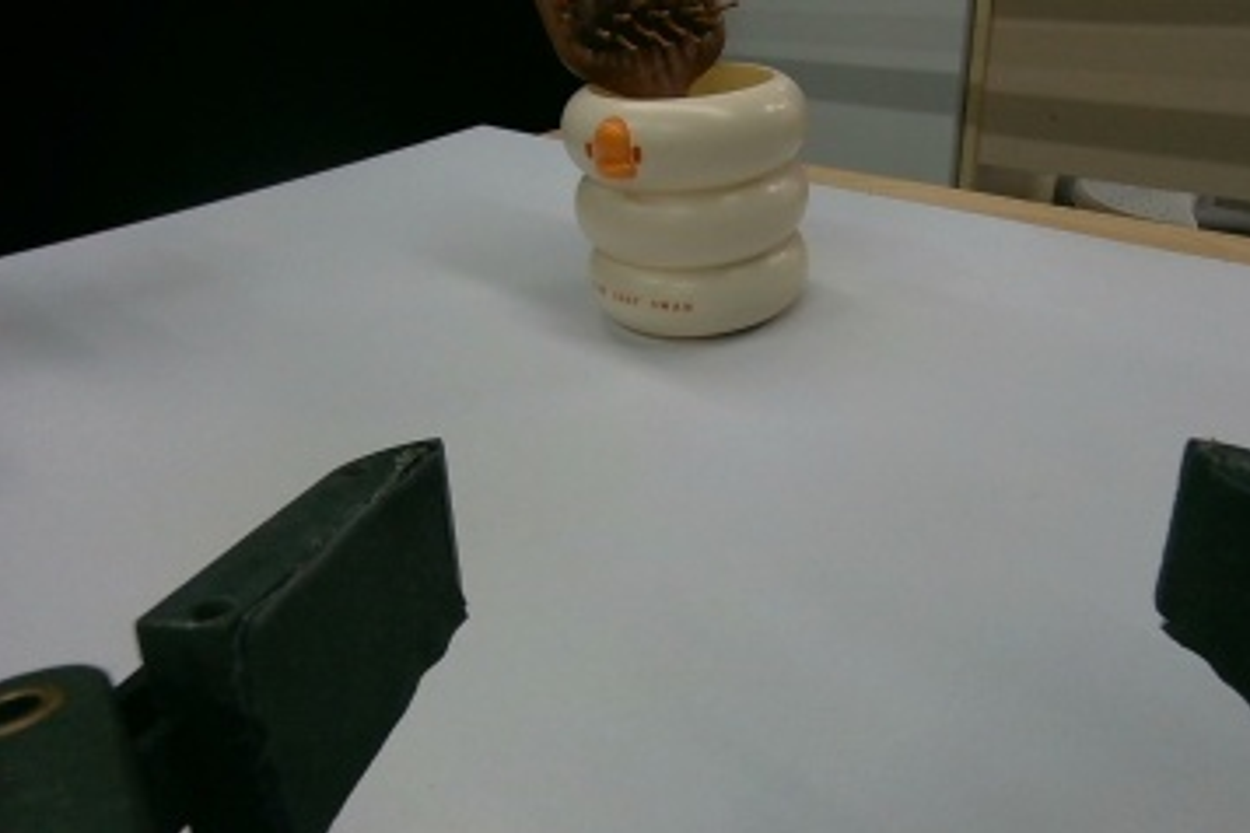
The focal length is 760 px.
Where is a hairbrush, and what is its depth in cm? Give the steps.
Pixel: (639, 43)
Endpoints: (558, 49), (719, 49)
Size in the image = 719 - 558 = 161 px
True size ≈ 6.7 cm
Depth = focal length · true size / size in the image = 760 · 6.7 / 161 = 31.6 cm
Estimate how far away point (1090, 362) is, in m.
0.303
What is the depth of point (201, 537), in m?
0.243
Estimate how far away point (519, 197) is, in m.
0.516
